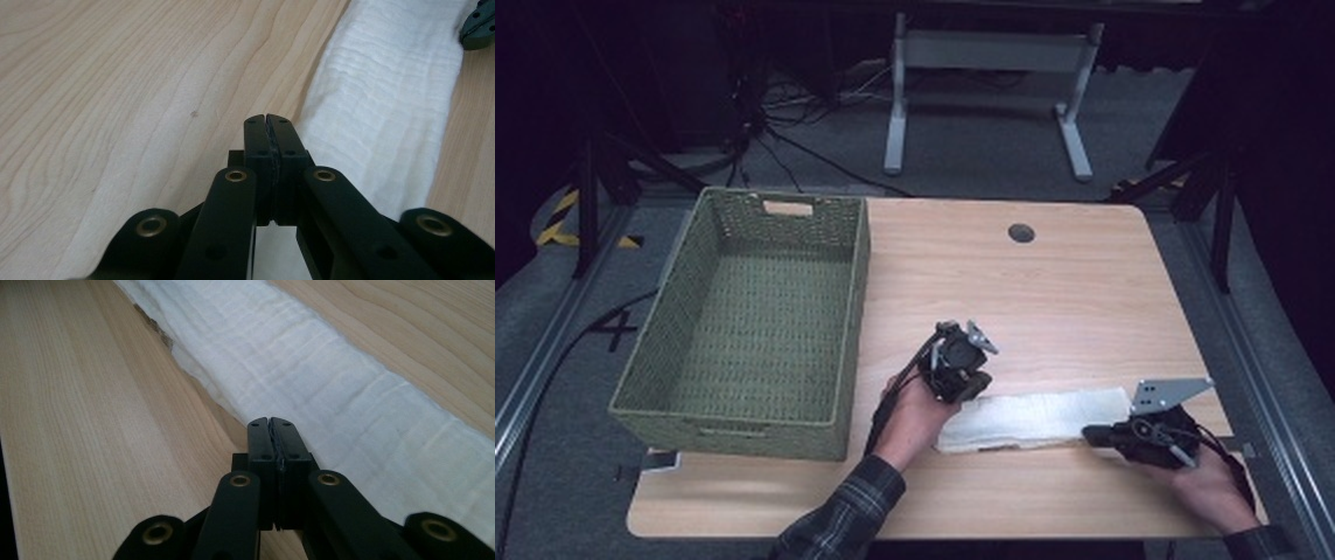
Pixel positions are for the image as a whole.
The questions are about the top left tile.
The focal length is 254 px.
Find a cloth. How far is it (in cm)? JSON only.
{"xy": [379, 92], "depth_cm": 15.5}
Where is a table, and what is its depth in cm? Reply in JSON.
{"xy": [117, 87], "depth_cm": 14.1}
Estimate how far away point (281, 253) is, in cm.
12.0
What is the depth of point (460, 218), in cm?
13.4
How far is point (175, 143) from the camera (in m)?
0.133
